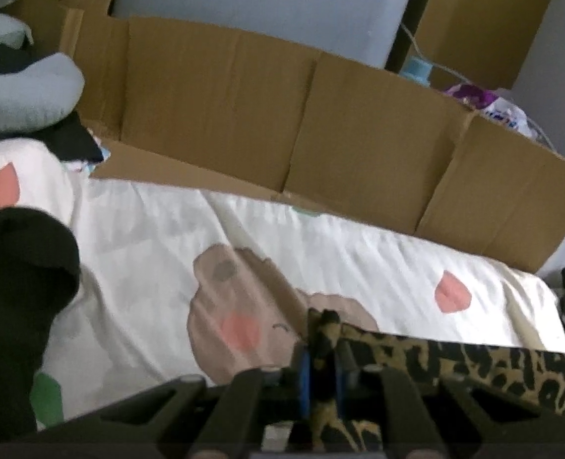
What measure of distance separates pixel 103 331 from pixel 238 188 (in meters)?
0.304

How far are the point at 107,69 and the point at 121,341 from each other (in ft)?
1.428

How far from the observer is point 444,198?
1.597 ft

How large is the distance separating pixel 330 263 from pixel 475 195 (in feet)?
0.784

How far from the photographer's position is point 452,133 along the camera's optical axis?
0.436 meters

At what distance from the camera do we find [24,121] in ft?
1.211

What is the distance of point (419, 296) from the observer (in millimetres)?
410

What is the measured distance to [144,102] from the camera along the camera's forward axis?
1.719 ft

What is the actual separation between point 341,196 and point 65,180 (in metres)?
0.382

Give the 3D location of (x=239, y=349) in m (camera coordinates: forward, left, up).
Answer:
(0.305, 0.039, -0.103)

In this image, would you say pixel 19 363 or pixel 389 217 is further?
pixel 389 217

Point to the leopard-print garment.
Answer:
[544,386]

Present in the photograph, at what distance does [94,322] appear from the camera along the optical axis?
28.6 centimetres

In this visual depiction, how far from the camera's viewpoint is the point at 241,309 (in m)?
0.339

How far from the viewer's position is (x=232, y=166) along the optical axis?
0.552 m

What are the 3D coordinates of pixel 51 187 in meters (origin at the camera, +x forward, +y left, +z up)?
(0.365, 0.272, 0.055)

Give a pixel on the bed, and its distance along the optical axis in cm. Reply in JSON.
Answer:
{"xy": [148, 252], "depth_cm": 36.3}

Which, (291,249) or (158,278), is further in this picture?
(291,249)

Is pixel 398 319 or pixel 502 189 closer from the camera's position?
pixel 398 319
